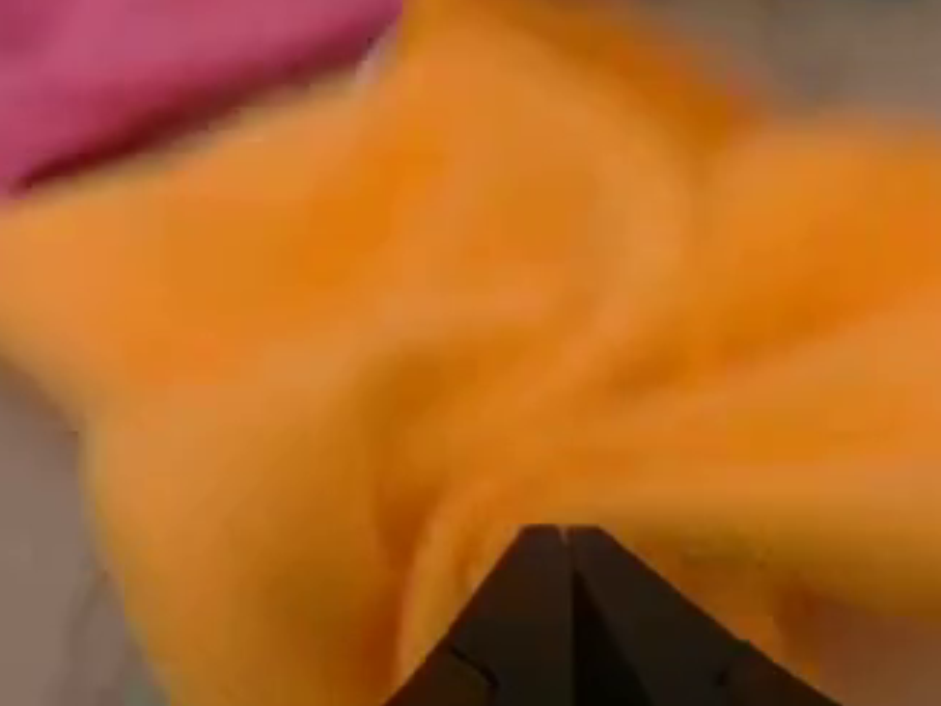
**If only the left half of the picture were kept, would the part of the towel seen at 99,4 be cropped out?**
no

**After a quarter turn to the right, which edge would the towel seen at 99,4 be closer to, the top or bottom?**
top

